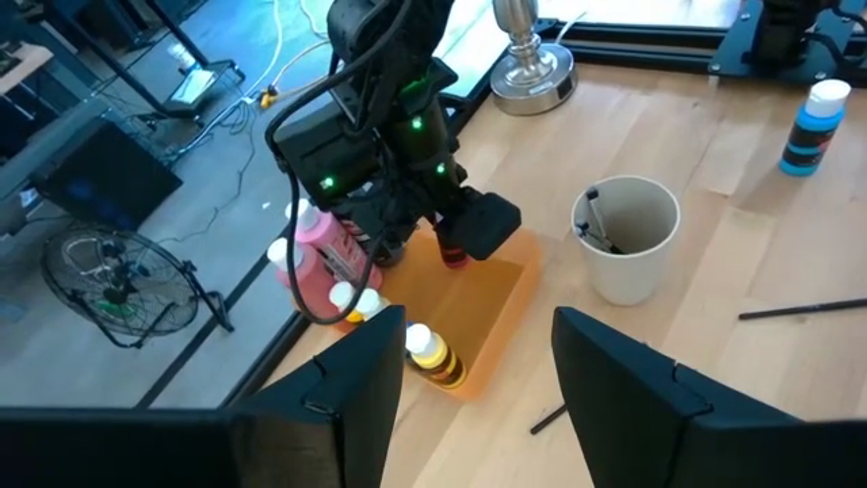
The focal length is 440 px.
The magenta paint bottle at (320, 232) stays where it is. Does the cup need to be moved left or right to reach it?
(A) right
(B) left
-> B
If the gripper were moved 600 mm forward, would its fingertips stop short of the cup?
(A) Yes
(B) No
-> B
